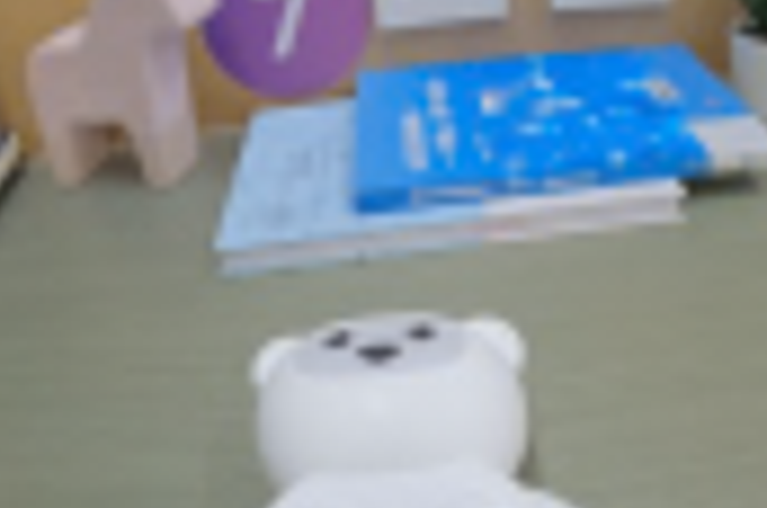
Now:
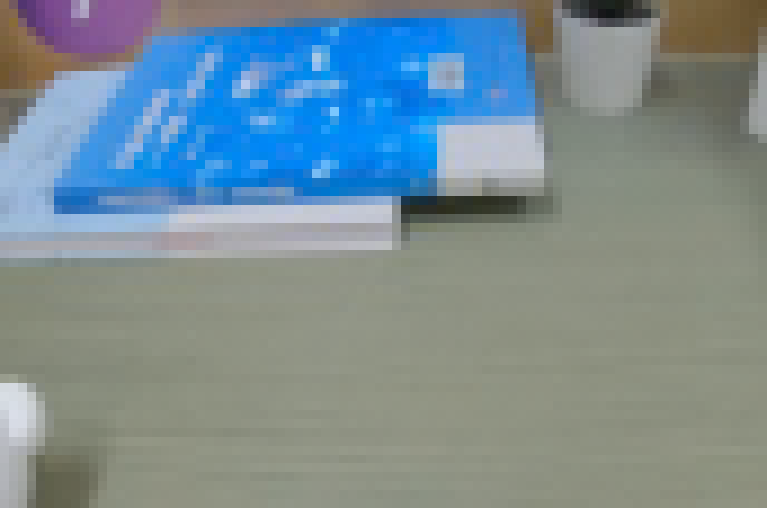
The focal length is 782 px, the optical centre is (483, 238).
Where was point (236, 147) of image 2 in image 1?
[524, 148]
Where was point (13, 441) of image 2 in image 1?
[512, 369]
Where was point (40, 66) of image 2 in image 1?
[235, 105]
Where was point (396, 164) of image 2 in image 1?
[672, 152]
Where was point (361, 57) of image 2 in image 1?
[579, 80]
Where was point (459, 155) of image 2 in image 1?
[720, 141]
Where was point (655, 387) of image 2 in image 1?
out of view
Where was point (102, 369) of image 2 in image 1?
hidden
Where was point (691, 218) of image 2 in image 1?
out of view
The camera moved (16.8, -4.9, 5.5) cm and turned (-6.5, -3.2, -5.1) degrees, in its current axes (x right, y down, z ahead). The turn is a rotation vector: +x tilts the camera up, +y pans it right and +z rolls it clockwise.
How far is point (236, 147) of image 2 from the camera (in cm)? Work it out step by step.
In image 1: (524, 148)
Lens distortion: too large to triangulate
Estimated depth ≈ 35.7 cm
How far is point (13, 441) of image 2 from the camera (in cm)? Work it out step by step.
In image 1: (512, 369)
Lens distortion: too large to triangulate
Estimated depth ≈ 20.7 cm
